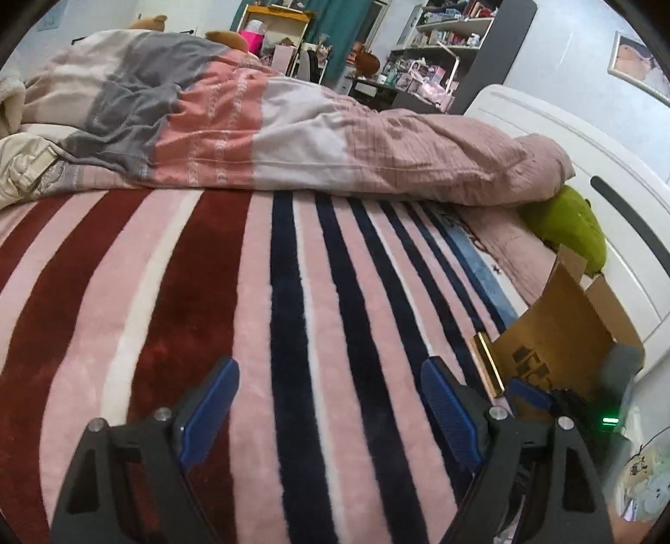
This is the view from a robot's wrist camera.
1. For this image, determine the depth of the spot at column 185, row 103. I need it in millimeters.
294 millimeters
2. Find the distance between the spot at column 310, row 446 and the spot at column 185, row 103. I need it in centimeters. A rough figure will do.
46 centimeters
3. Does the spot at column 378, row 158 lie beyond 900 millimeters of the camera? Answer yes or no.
No
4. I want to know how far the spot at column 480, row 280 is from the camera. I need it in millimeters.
442 millimeters
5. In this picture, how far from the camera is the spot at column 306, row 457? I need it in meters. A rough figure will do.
0.15 meters
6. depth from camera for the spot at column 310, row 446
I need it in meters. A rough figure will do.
0.16 meters
